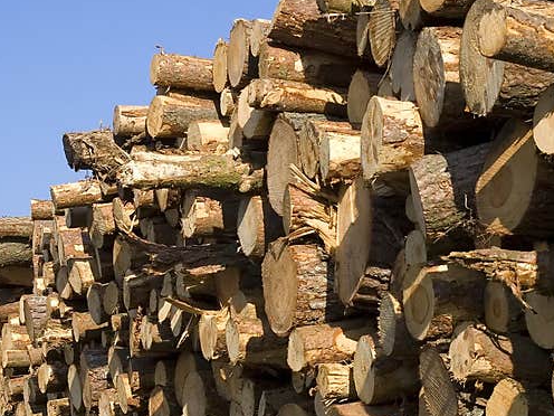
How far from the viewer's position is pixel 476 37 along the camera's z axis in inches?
142

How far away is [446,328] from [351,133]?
42.6 inches

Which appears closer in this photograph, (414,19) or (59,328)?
(414,19)

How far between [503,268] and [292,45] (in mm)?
2007

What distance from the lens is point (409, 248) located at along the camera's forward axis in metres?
4.02

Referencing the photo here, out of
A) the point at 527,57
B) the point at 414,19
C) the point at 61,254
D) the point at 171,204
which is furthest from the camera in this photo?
the point at 61,254

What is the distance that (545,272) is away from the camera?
3.39 metres

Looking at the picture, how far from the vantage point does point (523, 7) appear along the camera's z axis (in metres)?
3.56

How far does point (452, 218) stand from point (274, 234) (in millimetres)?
1484

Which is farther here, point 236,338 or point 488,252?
point 236,338

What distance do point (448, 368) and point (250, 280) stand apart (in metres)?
1.97

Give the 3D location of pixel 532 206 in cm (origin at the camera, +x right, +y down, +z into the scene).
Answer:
(79, 0, 344)

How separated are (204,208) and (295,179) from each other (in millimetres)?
1005

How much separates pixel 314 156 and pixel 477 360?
1.37 metres

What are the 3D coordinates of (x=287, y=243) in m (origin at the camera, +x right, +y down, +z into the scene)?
(0.05, 0.15, 4.76)

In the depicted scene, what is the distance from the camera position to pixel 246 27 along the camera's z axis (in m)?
5.51

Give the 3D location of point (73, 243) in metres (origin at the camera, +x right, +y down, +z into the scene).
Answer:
(-1.42, 0.24, 7.64)

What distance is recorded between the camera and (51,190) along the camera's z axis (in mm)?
7389

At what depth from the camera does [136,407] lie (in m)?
6.77

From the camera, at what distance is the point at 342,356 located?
4591mm

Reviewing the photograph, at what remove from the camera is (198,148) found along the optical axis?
19.3 feet

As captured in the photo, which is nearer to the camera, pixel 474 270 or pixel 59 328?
pixel 474 270

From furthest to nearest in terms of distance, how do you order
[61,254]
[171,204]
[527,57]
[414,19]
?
[61,254], [171,204], [414,19], [527,57]
